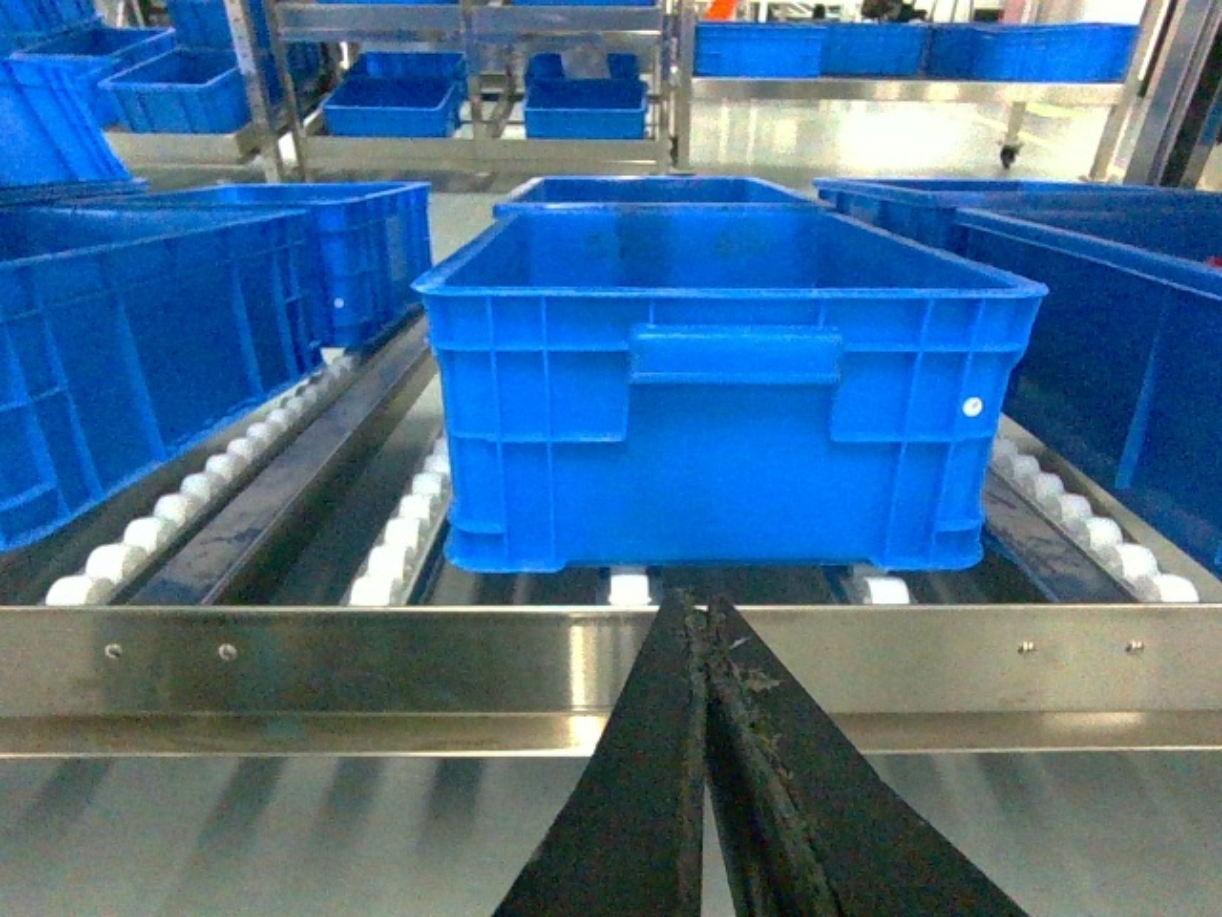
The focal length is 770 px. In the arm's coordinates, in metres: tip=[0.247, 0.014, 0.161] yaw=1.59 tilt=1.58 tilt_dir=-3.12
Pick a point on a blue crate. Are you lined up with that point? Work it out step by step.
Blue crate: pixel (652, 409)
Where the gripper would land, going straight down: (694, 646)
Error right in the picture ≈ 0.002 m
Error up in the picture ≈ 0.286 m
Picture right, in the arm's axes = (cos(yaw), sin(yaw)) = (cos(1.59), sin(1.59)) = (-0.019, 1.000)
Picture up, in the arm's axes = (-sin(yaw), cos(yaw)) = (-1.000, -0.019)
Move = error right * picture right + error up * picture up = 0.002 * (-0.019, 1.000) + 0.286 * (-1.000, -0.019) = (-0.286, -0.003) m
New position = tip + move = (0.247, 0.014) + (-0.286, -0.003) = (-0.039, 0.011) m
Distance to move = sqrt((-0.286)^2 + (-0.003)^2) = 0.286 m
Lined up (within 0.02 m)? 0.286 >= 0.02, so no
